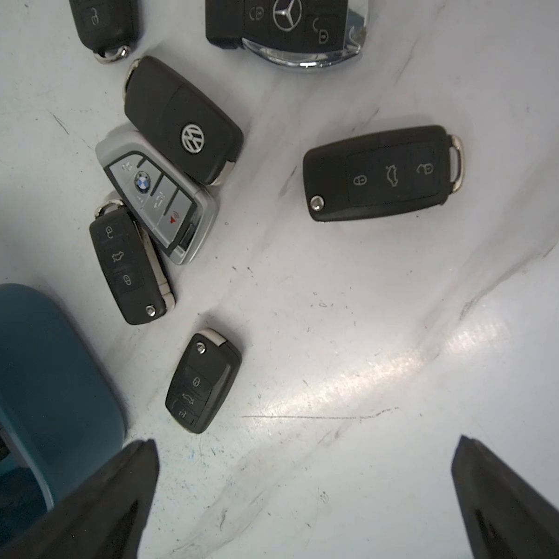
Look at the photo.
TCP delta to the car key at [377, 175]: Right by 2.9 centimetres, up by 6.5 centimetres, forward by 7.7 centimetres
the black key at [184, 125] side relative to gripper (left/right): Left
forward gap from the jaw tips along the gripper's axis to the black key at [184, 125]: 10.4 centimetres
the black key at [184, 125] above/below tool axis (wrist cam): Up by 8.2 centimetres
